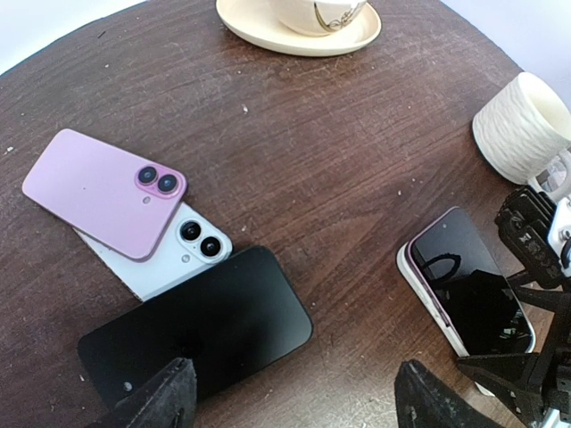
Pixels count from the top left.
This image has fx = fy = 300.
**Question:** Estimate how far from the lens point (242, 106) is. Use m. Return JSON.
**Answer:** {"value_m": 0.252}

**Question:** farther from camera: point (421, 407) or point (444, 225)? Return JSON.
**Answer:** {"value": "point (444, 225)"}

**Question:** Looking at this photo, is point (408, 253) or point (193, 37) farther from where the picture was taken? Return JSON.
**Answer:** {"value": "point (193, 37)"}

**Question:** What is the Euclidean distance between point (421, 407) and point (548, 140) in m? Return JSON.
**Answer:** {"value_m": 0.273}

